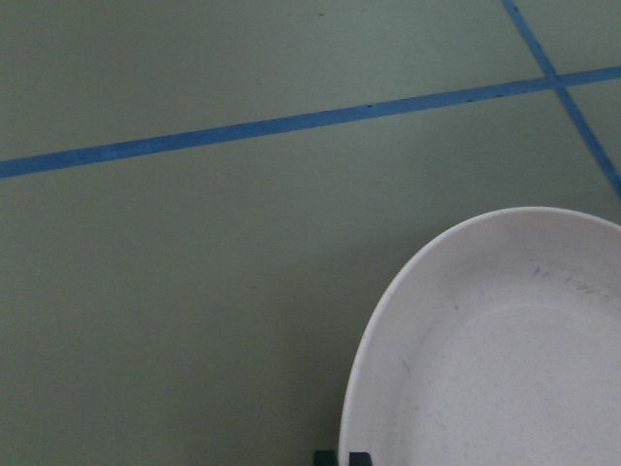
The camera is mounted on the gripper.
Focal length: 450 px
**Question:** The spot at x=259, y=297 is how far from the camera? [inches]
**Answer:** 8.4 inches

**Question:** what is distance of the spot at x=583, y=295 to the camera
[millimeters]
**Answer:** 228 millimeters

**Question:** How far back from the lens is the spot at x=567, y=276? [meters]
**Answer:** 0.227 meters

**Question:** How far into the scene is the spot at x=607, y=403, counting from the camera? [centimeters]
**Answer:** 21.6 centimeters

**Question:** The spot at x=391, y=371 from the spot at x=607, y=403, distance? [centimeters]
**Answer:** 11.3 centimeters

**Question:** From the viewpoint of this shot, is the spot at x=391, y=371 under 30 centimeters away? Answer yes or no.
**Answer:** yes

